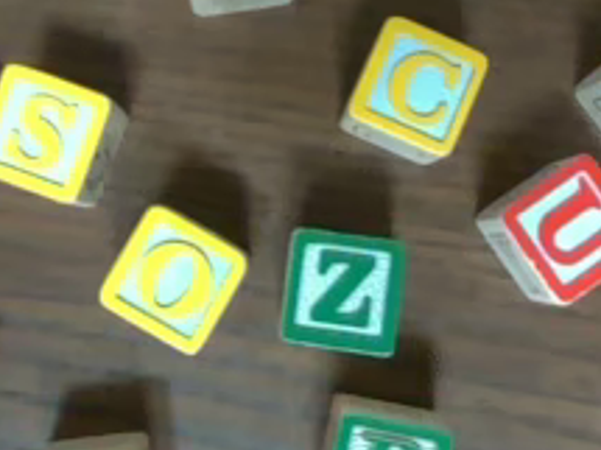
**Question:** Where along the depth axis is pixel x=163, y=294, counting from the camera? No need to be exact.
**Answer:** About 235 mm.

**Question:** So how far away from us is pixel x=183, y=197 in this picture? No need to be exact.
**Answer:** About 266 mm.

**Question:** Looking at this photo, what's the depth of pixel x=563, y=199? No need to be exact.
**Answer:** About 239 mm.

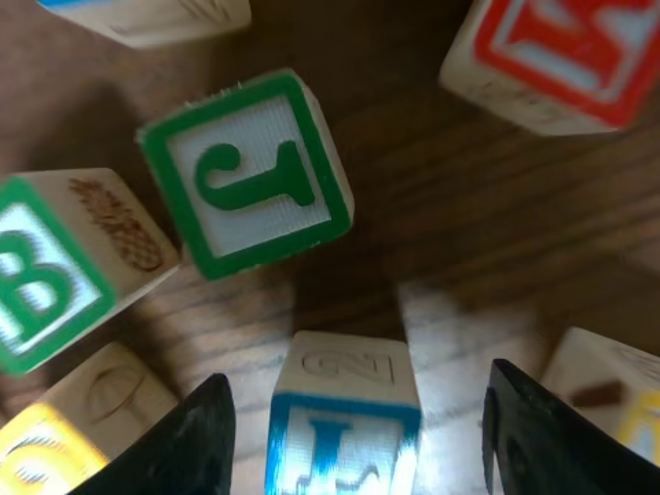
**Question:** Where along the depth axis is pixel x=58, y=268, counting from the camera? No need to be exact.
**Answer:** About 85 mm.

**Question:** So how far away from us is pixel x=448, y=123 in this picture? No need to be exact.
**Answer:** About 104 mm.

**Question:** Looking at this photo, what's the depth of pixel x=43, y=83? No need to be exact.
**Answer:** About 108 mm.

